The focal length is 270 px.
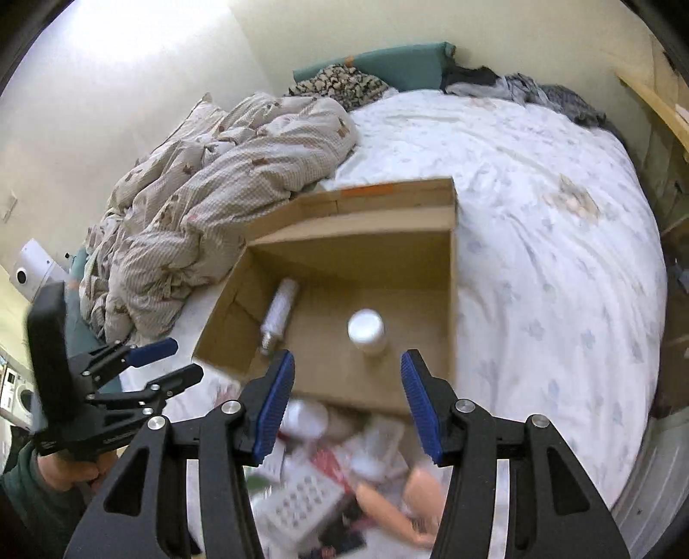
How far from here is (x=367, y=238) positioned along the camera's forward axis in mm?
301

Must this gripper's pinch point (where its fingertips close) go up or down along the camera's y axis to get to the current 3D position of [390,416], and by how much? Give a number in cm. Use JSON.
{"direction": "down", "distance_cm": 8.0}

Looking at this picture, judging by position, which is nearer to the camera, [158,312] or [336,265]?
[336,265]

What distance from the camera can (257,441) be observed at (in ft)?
0.212

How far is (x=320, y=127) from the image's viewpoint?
0.556 metres

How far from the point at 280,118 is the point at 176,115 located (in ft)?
3.220

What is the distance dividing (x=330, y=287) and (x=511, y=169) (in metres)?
0.417

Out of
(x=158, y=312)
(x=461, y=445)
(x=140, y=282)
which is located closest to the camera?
(x=461, y=445)

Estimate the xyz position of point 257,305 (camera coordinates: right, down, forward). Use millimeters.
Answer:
(-134, 28, 384)

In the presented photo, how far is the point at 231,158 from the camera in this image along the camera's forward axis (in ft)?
1.511

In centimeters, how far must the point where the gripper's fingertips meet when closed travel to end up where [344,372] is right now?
19.6

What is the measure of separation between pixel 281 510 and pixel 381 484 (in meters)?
0.107

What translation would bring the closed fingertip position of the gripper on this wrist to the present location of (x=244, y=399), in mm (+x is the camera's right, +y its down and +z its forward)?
(-36, 3, -48)

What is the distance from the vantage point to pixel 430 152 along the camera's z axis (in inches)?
20.76

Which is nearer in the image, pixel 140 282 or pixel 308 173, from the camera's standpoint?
pixel 140 282

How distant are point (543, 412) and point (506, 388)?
0.175 ft

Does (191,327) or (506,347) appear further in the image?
(191,327)

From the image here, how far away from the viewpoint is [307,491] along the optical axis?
7.93 inches

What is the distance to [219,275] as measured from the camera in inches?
19.61

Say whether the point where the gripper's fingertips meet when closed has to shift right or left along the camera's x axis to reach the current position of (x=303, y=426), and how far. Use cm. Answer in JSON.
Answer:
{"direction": "left", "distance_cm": 3.7}

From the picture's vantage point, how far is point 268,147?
499 mm

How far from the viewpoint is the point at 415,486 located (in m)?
0.163

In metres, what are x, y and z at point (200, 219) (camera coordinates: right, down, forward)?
(-0.261, -0.120, 0.415)

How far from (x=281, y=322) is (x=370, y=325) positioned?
6.07 inches

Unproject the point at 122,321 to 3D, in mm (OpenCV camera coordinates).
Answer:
(-557, 89, 484)

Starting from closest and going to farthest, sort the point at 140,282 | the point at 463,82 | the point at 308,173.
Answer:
1. the point at 140,282
2. the point at 308,173
3. the point at 463,82

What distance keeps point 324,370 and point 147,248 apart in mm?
405
